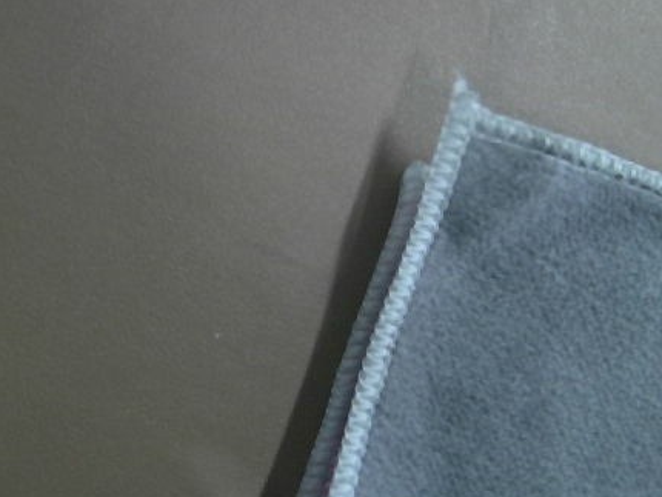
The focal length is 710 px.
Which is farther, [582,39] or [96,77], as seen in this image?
[582,39]

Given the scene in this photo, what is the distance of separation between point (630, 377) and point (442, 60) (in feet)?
0.300

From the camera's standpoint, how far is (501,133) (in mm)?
175

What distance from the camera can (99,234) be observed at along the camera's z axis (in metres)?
0.155

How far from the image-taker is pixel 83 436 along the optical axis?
0.153 metres

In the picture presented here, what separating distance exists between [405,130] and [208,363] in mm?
72

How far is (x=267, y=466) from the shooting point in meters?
0.163

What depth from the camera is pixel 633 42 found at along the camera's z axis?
18.7cm

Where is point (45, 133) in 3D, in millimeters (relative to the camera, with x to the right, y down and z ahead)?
(-61, -25, 152)

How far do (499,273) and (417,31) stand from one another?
6.2 cm

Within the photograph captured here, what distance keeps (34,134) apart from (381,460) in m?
0.106

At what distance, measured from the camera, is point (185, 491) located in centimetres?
15.8

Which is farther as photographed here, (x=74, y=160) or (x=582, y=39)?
(x=582, y=39)

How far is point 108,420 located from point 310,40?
0.319 feet

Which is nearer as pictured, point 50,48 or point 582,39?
point 50,48

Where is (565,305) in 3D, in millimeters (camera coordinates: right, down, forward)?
(58, 14, 177)

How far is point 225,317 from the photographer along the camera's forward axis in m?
0.161

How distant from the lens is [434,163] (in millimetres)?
171

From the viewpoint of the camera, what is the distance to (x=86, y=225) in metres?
0.154

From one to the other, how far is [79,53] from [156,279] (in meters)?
0.052

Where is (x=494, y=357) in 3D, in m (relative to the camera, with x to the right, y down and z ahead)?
(0.039, 0.026, 0.172)
